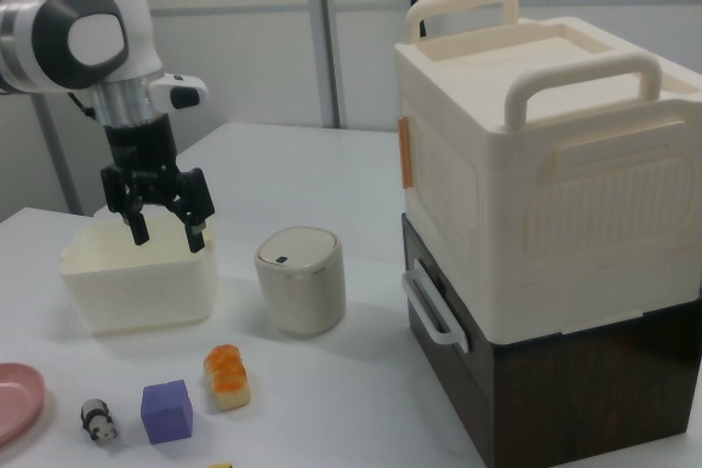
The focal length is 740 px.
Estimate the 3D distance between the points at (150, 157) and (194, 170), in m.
0.052
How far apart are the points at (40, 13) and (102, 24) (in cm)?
6.0
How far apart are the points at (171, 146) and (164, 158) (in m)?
0.019
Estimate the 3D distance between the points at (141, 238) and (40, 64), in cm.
29.2
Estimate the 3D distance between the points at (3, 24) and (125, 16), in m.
0.124
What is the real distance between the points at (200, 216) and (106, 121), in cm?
14.8
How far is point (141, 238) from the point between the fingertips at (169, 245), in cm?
4.4
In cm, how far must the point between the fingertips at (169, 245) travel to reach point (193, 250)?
5.0
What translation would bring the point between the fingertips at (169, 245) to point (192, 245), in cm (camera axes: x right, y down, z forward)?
3.5, 0.2, -3.7
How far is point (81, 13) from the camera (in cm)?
70.8
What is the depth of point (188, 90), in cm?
83.0
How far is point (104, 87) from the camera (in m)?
0.801
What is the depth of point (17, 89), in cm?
75.8
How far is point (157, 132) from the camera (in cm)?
84.1
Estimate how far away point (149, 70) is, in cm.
82.2
